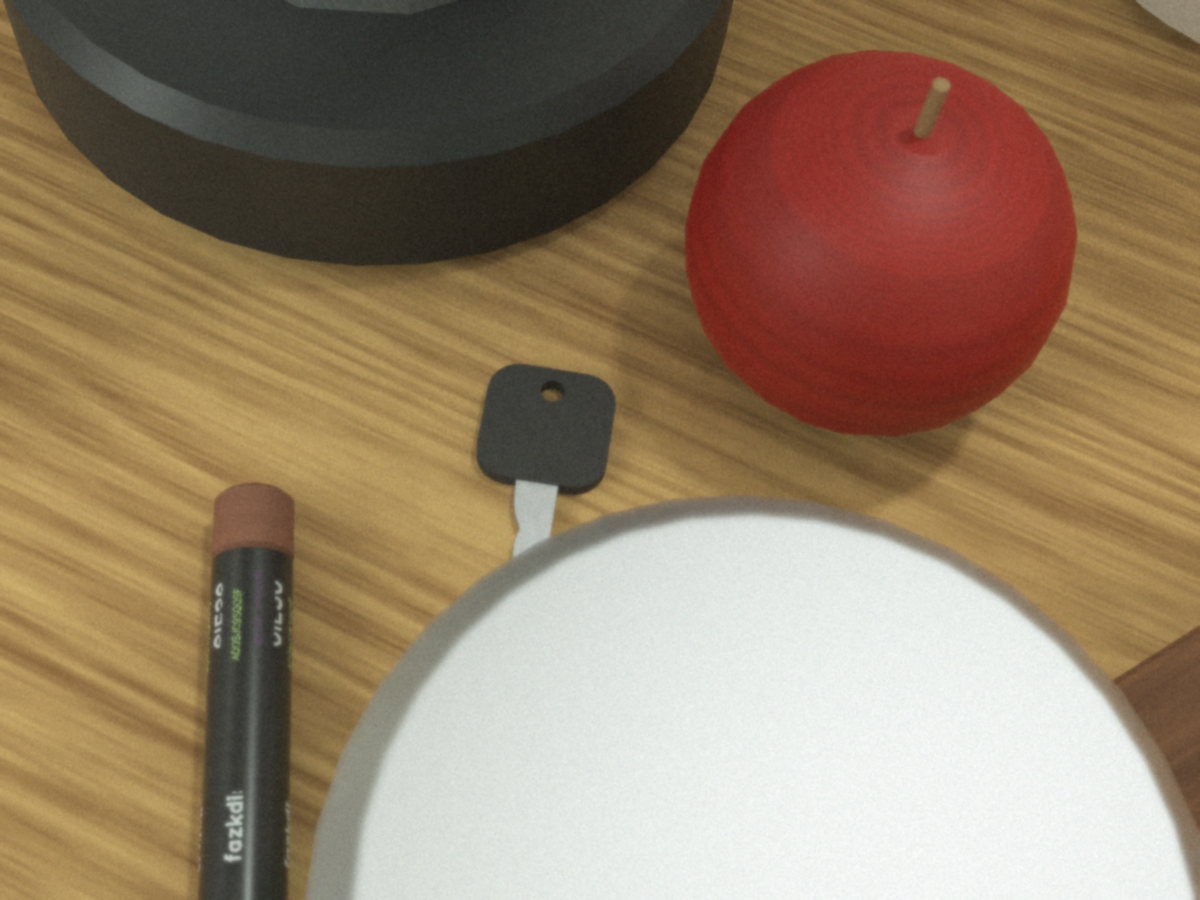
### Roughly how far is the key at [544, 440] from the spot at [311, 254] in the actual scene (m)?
0.052 m

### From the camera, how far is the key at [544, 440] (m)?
0.266 m

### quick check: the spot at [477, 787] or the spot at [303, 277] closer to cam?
The spot at [477, 787]

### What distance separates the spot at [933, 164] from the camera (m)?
0.232 m

